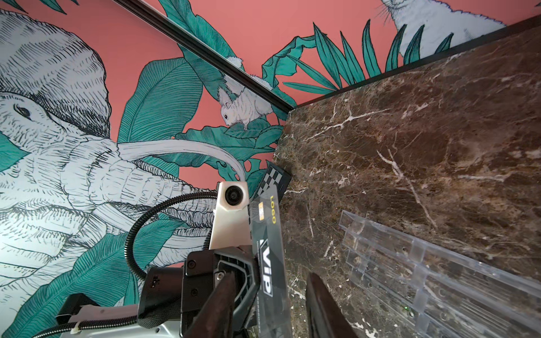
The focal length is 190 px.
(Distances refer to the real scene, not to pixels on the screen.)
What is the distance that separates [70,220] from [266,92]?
0.773 meters

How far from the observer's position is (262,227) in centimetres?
12.9

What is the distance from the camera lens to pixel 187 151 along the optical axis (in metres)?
0.696

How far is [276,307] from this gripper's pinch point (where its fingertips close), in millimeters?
25

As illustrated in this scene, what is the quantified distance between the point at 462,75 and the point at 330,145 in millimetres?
265

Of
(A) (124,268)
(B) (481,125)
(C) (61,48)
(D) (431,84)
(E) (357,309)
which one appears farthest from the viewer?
(A) (124,268)

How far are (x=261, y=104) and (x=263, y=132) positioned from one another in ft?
0.366

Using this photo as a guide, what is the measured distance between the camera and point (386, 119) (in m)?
0.395

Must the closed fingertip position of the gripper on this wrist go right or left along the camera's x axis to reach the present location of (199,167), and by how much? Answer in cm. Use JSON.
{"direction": "left", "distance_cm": 25.9}

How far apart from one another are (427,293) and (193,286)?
298 millimetres

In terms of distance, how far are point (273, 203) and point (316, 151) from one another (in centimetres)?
47.4

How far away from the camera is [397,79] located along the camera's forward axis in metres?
0.405

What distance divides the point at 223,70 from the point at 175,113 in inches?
9.21

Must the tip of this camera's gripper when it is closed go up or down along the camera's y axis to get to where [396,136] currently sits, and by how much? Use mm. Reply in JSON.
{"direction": "up", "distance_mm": 118}

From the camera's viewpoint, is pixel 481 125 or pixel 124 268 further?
pixel 124 268

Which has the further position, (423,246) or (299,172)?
(299,172)

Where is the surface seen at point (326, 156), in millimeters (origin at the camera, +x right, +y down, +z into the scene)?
(158, -45, 515)

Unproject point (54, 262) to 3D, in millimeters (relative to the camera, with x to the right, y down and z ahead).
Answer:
(-647, 249, 572)

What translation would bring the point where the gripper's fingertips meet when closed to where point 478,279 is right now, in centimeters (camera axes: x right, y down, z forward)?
(24.6, 6.5, 12.5)

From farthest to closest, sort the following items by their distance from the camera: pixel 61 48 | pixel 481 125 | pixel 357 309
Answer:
1. pixel 61 48
2. pixel 357 309
3. pixel 481 125

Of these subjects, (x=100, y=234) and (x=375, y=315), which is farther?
(x=100, y=234)

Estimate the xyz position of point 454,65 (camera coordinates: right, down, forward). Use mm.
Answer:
(316, -172, 320)

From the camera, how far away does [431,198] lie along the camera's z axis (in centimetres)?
28.5

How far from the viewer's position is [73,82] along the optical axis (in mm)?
545

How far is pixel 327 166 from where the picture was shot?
1.624 feet

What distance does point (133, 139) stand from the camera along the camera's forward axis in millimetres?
622

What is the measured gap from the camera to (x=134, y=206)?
2.110 ft
